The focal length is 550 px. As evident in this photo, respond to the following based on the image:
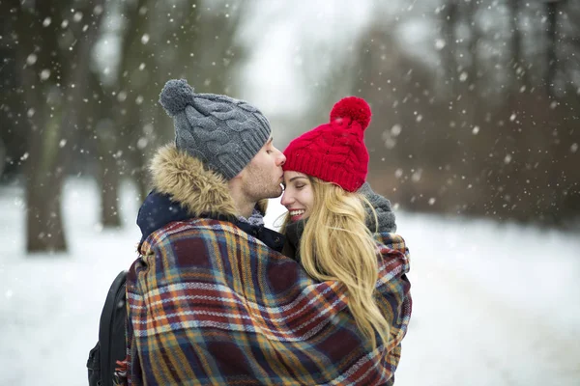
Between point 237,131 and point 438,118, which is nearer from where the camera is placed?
point 237,131

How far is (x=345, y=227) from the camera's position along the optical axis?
2.96 meters

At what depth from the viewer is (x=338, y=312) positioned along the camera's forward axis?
265 cm

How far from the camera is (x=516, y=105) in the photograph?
45.7 ft

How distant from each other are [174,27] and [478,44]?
8449 mm

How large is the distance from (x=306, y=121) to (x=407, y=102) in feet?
26.7

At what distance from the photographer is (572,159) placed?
40.4 ft

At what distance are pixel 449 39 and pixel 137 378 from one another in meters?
16.1

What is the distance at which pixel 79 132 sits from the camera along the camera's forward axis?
13344mm

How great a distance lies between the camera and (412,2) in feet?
61.2

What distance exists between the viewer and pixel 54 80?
1116cm

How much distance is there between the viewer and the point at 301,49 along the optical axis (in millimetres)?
20188

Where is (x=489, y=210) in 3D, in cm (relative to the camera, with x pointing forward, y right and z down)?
(1480, 535, 48)

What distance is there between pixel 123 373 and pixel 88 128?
1315 cm

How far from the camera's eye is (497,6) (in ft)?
48.8

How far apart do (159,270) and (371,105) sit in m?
17.5

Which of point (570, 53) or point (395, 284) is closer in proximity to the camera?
point (395, 284)

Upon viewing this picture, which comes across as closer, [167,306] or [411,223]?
[167,306]

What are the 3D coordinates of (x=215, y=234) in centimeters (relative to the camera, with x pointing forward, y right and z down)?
(265, -36, 20)

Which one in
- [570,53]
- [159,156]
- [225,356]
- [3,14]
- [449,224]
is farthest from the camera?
[449,224]

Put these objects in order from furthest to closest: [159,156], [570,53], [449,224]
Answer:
[449,224] → [570,53] → [159,156]

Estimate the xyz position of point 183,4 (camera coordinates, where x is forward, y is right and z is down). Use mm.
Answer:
(14594, -2825, -4999)

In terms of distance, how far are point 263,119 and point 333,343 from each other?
1.34m
